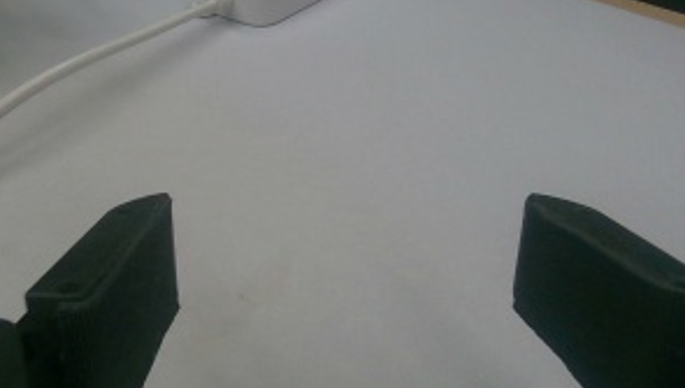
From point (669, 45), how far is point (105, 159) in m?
0.40

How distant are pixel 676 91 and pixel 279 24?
0.27 metres

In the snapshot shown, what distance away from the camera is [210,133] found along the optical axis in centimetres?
26.5

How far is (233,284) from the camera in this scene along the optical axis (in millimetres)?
189

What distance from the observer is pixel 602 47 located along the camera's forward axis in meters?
0.38

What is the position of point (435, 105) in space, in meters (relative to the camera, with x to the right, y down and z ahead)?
(0.054, -0.052, 0.305)

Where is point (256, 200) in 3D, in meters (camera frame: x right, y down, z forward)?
(-0.039, 0.003, 0.227)

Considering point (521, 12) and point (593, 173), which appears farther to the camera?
point (521, 12)

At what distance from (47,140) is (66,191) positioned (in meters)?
0.05

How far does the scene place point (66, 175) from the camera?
22.8 cm

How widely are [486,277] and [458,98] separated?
0.14 meters

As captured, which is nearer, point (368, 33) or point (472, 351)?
point (472, 351)

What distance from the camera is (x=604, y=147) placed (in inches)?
11.16

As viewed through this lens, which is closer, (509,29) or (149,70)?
(149,70)

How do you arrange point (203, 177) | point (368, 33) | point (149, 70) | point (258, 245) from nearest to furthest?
point (258, 245), point (203, 177), point (149, 70), point (368, 33)

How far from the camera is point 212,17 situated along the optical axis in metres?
0.39

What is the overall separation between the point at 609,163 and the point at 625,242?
0.686ft

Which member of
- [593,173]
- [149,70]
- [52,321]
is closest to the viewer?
[52,321]

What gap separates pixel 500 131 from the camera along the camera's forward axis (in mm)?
288

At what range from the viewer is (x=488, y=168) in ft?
0.85

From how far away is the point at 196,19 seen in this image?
380 millimetres

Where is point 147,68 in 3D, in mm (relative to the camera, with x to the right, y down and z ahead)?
(-126, -81, 315)

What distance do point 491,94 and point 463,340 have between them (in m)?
0.18
